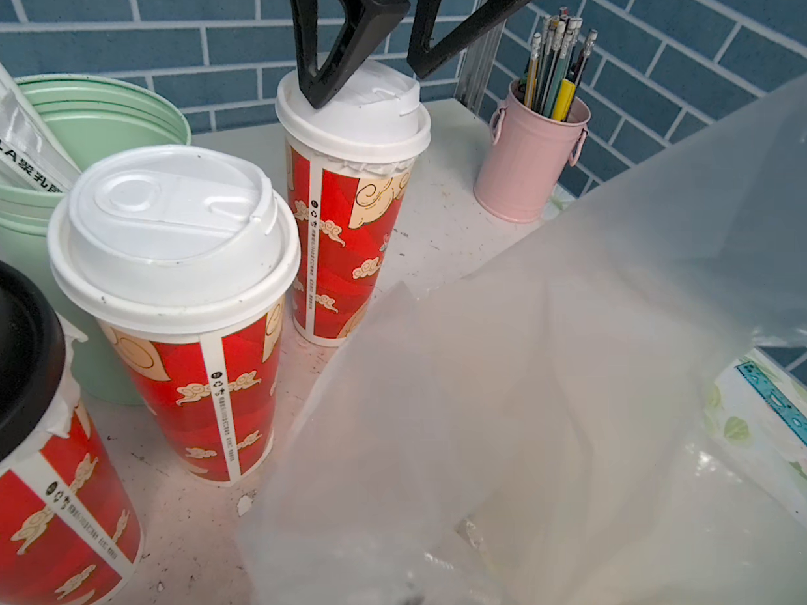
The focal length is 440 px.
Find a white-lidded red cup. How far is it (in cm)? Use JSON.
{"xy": [174, 234], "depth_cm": 15.3}
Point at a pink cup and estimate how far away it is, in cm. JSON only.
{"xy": [535, 141], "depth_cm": 46.7}
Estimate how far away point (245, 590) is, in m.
0.254
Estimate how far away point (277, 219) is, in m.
0.177
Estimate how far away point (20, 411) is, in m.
0.124
